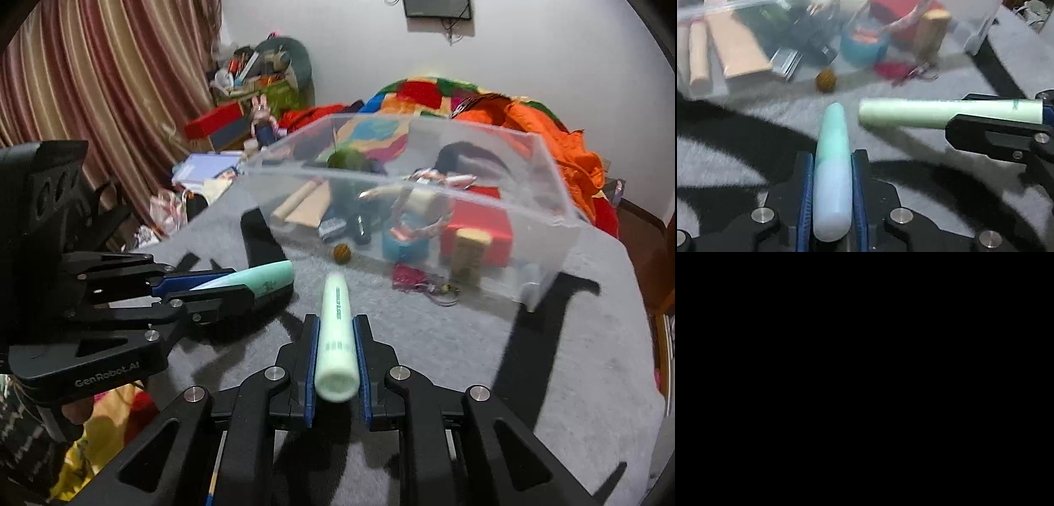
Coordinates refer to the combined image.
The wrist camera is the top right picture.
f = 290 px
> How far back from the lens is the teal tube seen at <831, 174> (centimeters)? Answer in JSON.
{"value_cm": 10}
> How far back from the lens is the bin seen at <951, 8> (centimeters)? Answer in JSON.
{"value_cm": 20}
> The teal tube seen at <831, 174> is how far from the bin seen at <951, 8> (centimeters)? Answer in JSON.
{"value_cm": 16}
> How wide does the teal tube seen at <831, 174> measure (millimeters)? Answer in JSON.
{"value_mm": 15}
